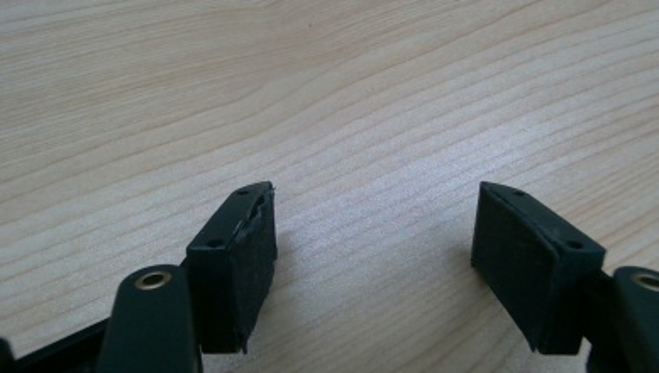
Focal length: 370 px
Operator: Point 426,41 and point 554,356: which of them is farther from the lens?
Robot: Point 426,41.
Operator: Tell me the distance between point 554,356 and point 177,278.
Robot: Around 9.3 centimetres.
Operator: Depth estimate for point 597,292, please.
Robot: Around 6.1 centimetres.
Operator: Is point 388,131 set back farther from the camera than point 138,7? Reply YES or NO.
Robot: NO.
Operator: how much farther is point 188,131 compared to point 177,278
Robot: Around 6.6 centimetres.
